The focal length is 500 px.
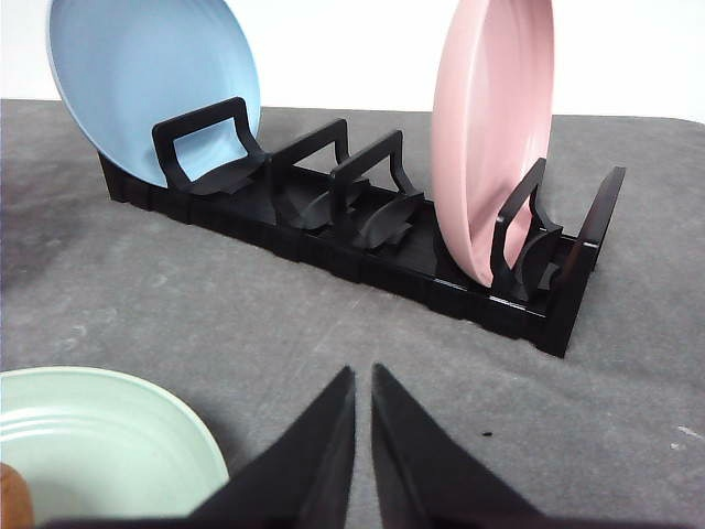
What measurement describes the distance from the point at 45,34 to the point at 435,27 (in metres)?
0.456

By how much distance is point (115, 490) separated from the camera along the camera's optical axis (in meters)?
0.216

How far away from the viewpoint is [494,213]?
14.42 inches

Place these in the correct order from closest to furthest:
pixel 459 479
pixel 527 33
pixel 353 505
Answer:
1. pixel 459 479
2. pixel 353 505
3. pixel 527 33

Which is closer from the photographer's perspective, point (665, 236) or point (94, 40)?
point (94, 40)

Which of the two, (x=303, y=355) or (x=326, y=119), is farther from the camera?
(x=326, y=119)

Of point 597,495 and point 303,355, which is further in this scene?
point 303,355

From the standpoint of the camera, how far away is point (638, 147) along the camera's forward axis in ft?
1.956

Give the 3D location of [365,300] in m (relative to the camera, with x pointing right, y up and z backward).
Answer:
(0.002, -0.026, -0.339)

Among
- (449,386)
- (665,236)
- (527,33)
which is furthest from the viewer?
(665,236)

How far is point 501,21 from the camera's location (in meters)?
0.324

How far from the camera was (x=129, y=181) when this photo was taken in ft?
1.414

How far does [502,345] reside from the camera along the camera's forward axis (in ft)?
1.004

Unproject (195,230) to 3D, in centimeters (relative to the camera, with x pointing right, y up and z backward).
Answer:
(-13.7, 2.6, -41.1)

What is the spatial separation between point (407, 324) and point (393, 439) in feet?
0.768

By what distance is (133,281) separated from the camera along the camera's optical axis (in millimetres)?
351

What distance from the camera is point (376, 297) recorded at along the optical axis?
1.126 feet

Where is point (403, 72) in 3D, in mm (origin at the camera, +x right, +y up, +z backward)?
(56, 258, -675)

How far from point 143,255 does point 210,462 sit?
0.710ft

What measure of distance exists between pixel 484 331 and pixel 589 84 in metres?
0.503

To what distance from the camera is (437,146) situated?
0.249 m

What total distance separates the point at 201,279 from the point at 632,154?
497 millimetres

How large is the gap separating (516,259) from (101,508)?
0.283 m
